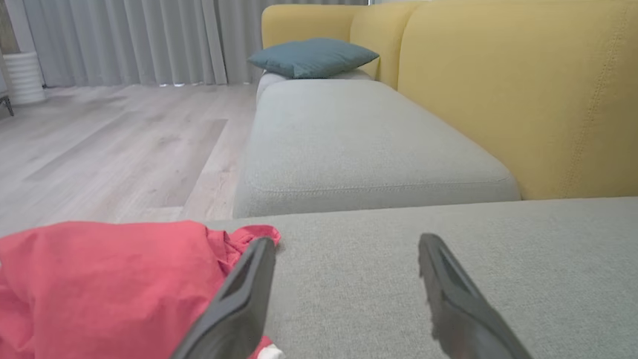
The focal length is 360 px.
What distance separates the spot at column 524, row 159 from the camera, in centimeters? Maybe 74.0 centimeters.
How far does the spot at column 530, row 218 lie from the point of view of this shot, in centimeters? I'd estimate 44.7 centimeters.
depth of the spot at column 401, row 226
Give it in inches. 17.4 inches, roughly.
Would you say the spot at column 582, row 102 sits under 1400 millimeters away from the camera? Yes.
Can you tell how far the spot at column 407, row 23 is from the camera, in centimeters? Roughly 161.5 centimeters from the viewpoint.
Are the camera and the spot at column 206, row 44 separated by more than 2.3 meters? Yes.
